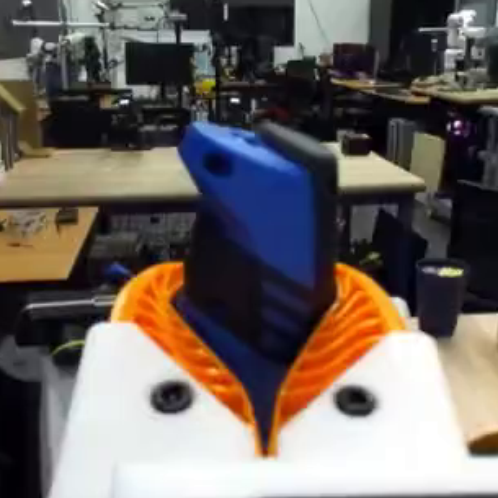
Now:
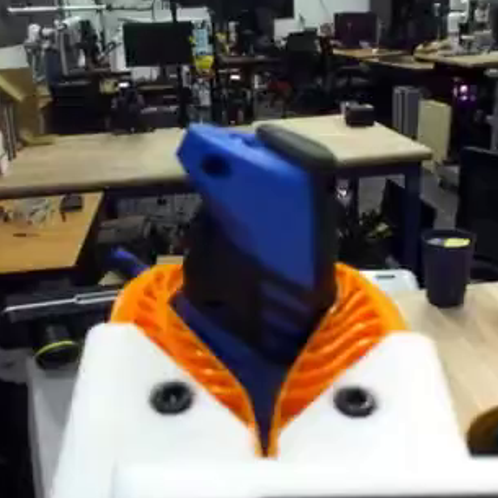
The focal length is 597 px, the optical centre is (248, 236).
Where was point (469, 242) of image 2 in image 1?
[462, 272]
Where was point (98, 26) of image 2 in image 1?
[101, 44]
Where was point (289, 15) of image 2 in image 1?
[289, 43]
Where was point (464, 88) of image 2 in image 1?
[458, 124]
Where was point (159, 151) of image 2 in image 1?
[155, 168]
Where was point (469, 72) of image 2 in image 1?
[463, 108]
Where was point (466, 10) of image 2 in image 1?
[462, 47]
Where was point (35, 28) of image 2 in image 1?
[37, 42]
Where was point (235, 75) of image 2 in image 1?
[235, 99]
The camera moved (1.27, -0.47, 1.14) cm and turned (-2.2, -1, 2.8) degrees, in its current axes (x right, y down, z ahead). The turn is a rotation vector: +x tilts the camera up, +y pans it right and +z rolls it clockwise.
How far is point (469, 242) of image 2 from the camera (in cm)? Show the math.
Same point in image 1: (462, 272)
Lens distortion: small
With the camera's turn undone = (462, 272) rotated by (2.2, 1, -2.8) degrees = (475, 238)
Disparity in x = 475 - 469 = 6 px, too small to triangulate
Depth ≈ 92.2 cm
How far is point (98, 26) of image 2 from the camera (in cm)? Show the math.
Same point in image 1: (101, 44)
Lens distortion: small
With the camera's turn undone = (101, 44) rotated by (2.2, 1, -2.8) degrees = (100, 27)
Disparity in x = 100 - 98 = 2 px, too small to triangulate
Depth ≈ 558.4 cm
